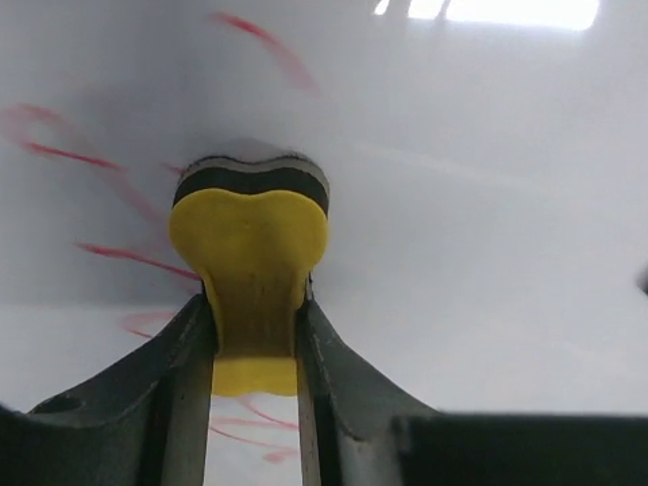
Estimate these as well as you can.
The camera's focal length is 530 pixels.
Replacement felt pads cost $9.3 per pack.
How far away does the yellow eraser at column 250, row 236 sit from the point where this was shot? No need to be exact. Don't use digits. Twelve centimetres.
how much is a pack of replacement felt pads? $9.3 per pack
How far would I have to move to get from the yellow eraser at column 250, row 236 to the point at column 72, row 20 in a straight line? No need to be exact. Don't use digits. Six centimetres.
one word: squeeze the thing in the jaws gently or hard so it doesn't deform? Gently
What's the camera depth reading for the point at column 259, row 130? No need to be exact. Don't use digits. Thirteen centimetres.
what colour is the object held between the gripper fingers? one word Yellow
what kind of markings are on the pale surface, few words Smudged, curvy red strokes
